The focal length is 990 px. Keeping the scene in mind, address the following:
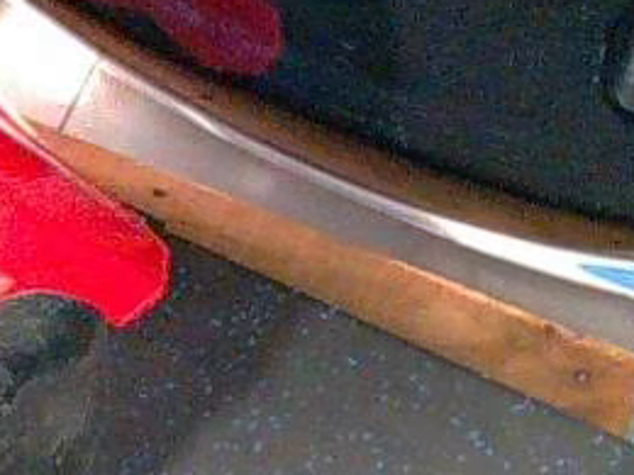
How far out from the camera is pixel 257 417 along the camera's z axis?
62.6 centimetres

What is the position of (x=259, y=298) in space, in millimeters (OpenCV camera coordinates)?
(-38, 41, 643)

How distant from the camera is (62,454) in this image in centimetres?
8.0

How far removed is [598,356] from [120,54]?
1.246ft

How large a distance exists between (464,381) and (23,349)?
1.846ft

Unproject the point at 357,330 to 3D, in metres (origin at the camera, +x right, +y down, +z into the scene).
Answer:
(0.026, 0.061, 0.634)

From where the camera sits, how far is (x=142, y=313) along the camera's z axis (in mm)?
646

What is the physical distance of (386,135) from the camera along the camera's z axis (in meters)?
0.602

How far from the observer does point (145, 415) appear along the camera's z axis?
63.3 centimetres

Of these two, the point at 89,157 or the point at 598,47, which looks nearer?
the point at 598,47

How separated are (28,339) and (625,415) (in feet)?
2.116

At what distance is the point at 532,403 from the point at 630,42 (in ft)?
0.736

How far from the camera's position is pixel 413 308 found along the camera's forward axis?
2.284 feet

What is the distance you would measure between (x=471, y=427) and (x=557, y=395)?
0.298 feet

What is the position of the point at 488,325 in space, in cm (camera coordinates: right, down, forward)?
(12.0, 6.2, 68.9)

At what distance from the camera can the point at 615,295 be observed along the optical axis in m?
0.784

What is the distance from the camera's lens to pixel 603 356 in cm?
67.9

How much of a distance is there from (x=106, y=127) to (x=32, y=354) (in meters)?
0.803

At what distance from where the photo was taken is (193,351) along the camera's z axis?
0.639 metres

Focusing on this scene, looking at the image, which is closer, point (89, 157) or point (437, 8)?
point (437, 8)

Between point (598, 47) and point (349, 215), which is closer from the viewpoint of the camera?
point (598, 47)
